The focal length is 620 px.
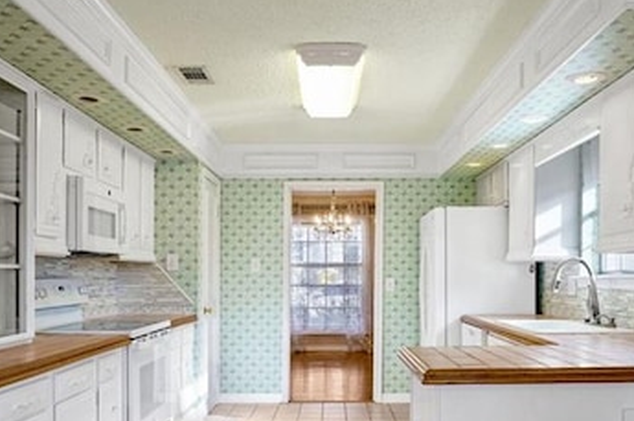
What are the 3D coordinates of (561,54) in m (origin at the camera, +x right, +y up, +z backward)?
(1.04, 0.66, -2.66)

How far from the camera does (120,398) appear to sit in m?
3.26

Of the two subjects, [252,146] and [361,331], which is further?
[361,331]

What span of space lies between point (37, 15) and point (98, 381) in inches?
65.9

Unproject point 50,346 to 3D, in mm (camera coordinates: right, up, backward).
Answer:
(-1169, -601, -2724)

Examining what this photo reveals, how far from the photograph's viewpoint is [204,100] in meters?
4.38

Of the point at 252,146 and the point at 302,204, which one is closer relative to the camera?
the point at 252,146

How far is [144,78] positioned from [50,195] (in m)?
0.82

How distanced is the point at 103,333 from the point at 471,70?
8.33 feet

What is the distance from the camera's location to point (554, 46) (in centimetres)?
275

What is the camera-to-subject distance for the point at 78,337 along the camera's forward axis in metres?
3.09

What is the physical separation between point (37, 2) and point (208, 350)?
3591 millimetres

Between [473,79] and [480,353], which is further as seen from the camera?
[473,79]

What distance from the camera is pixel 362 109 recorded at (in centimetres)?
460

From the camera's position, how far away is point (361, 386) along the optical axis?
6479 millimetres

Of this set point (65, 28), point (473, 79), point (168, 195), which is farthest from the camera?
point (168, 195)

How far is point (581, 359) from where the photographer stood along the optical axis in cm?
223

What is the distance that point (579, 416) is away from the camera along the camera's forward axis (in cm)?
207

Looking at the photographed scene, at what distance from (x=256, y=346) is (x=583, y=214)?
3.17 meters

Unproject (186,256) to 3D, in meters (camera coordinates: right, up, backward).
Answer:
(-1.04, -0.38, -4.98)

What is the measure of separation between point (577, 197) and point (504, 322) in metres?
0.98

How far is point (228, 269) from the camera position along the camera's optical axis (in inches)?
230

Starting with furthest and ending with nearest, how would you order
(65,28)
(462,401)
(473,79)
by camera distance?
(473,79)
(65,28)
(462,401)
